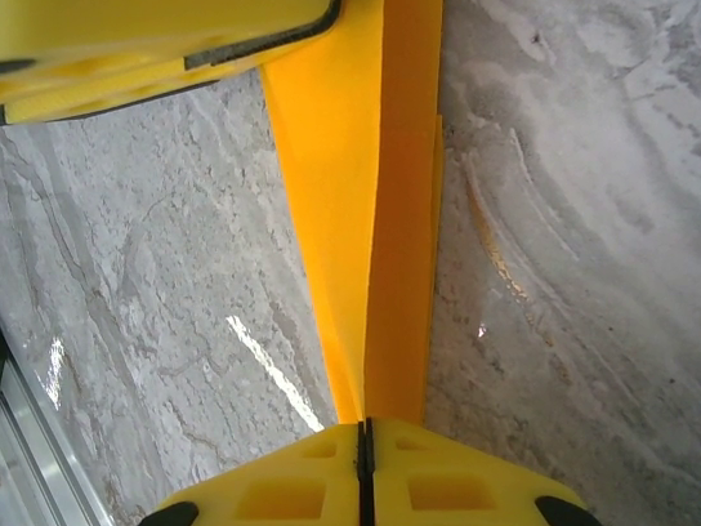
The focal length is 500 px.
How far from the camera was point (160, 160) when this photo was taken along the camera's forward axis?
0.150 meters

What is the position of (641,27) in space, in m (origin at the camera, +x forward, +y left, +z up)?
(0.071, -0.042, 0.034)

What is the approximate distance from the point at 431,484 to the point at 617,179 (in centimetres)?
5.3

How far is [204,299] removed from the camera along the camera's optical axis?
0.471ft

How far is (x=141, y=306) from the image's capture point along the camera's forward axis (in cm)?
16.6

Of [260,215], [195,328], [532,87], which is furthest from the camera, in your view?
[195,328]

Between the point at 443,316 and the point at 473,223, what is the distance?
0.74 inches

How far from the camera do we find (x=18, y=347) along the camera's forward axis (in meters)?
0.240

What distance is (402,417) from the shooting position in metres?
0.096

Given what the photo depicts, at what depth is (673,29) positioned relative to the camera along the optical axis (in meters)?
0.069

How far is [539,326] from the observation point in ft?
0.279

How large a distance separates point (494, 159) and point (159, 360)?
0.125 meters

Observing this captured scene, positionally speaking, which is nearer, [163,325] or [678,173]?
[678,173]

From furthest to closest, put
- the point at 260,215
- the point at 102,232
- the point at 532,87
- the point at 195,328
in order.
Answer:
1. the point at 102,232
2. the point at 195,328
3. the point at 260,215
4. the point at 532,87

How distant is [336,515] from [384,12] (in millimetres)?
75

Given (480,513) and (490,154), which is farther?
(490,154)

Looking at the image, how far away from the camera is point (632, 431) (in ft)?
0.255

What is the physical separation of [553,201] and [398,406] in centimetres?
4.7

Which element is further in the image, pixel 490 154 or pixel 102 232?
pixel 102 232

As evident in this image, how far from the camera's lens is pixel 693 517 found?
7.4 centimetres

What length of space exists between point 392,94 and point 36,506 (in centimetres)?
26.8

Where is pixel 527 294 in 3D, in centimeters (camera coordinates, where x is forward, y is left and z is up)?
(8.6, -3.0, -0.5)

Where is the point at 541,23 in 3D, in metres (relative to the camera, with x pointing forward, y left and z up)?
(0.079, -0.031, 0.039)
